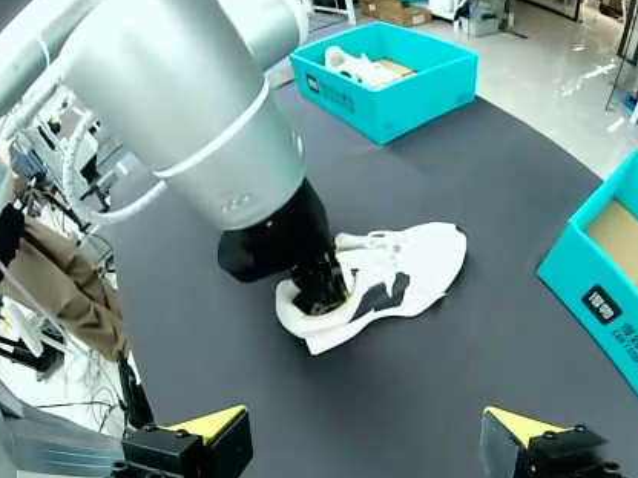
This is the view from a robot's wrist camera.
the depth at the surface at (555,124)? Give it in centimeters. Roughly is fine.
approximately 164 centimeters
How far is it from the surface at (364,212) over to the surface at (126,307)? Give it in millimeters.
approximately 543 millimeters
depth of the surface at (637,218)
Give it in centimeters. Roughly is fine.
approximately 40 centimeters
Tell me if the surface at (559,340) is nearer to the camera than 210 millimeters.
no
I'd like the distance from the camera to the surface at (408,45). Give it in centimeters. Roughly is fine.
approximately 76 centimeters
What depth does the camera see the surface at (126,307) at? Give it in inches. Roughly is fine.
approximately 24 inches
